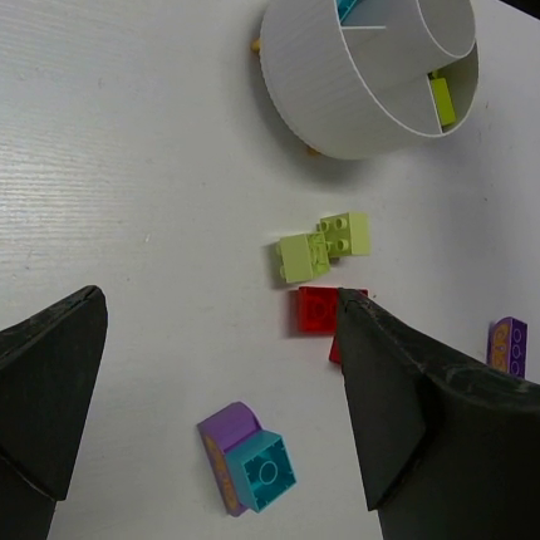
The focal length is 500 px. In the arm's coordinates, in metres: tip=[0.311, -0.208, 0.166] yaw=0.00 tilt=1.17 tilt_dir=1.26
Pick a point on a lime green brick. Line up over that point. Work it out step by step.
Lime green brick: at (445, 109)
Where the gripper would land: (66, 314)
Offset right in the image ~ 0.216 m
Offset up in the image ~ 0.140 m
Image right, in the arm's axes = (cos(yaw), sin(yaw)) = (cos(0.00), sin(0.00)) = (1.000, 0.000)
Image up, in the arm's axes = (-sin(yaw), cos(yaw)) = (0.000, 1.000)
Move = offset right * image right + offset up * image up = 0.216 * (1.000, 0.000) + 0.140 * (0.000, 1.000) = (0.216, 0.140) m
Goal = tip + move = (0.311, -0.208) + (0.216, 0.140) = (0.527, -0.068) m
Distance to move = sqrt(0.216**2 + 0.140**2) = 0.257 m
Already lined up (within 0.02 m)? 0.257 >= 0.02, so no
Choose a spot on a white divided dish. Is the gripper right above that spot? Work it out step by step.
White divided dish: at (348, 87)
Where the gripper would land: (66, 314)
Offset right in the image ~ 0.127 m
Offset up in the image ~ 0.132 m
Image right, in the arm's axes = (cos(yaw), sin(yaw)) = (cos(0.00), sin(0.00)) = (1.000, 0.000)
Image up, in the arm's axes = (-sin(yaw), cos(yaw)) = (0.000, 1.000)
Move = offset right * image right + offset up * image up = 0.127 * (1.000, 0.000) + 0.132 * (0.000, 1.000) = (0.127, 0.132) m
Goal = tip + move = (0.311, -0.208) + (0.127, 0.132) = (0.438, -0.076) m
Distance to move = sqrt(0.127**2 + 0.132**2) = 0.183 m
Lined up (within 0.02 m)? 0.183 >= 0.02, so no
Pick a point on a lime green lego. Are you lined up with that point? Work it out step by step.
Lime green lego: at (344, 231)
Where the gripper would land: (66, 314)
Offset right in the image ~ 0.188 m
Offset up in the image ~ 0.063 m
Image right, in the arm's axes = (cos(yaw), sin(yaw)) = (cos(0.00), sin(0.00)) = (1.000, 0.000)
Image up, in the arm's axes = (-sin(yaw), cos(yaw)) = (0.000, 1.000)
Move = offset right * image right + offset up * image up = 0.188 * (1.000, 0.000) + 0.063 * (0.000, 1.000) = (0.188, 0.063) m
Goal = tip + move = (0.311, -0.208) + (0.188, 0.063) = (0.499, -0.145) m
Distance to move = sqrt(0.188**2 + 0.063**2) = 0.198 m
Lined up (within 0.02 m)? 0.198 >= 0.02, so no
